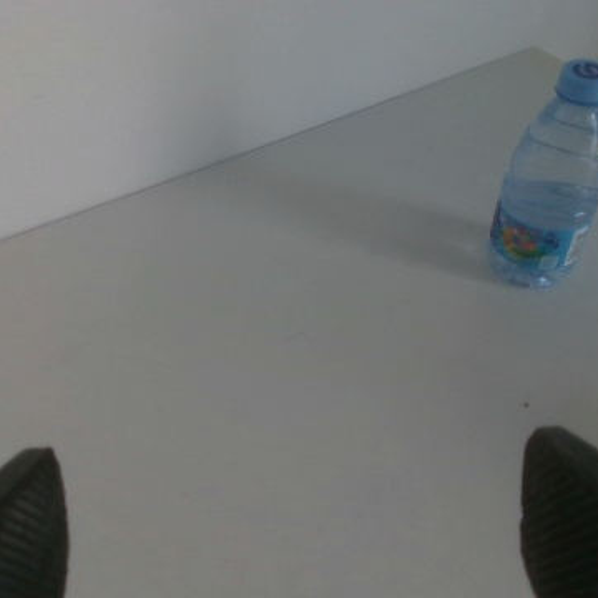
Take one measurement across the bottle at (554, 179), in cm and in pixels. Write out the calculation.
Physical span ≈ 15.9 cm
Endpoints: (520, 284), (594, 62)
Span in the image = sqrt((594 - 520)^2 + (284 - 62)^2) = 234 px
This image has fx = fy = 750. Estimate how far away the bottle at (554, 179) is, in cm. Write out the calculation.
Distance = focal length * physical span / span in the image = 750 * 15.9 / 234 = 51.0 cm
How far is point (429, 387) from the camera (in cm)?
49.6
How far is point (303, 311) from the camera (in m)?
0.547
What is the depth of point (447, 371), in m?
0.507
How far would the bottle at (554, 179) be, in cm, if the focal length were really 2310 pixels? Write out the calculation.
Distance = focal length * physical span / span in the image = 2310 * 15.9 / 234 = 157.0 cm
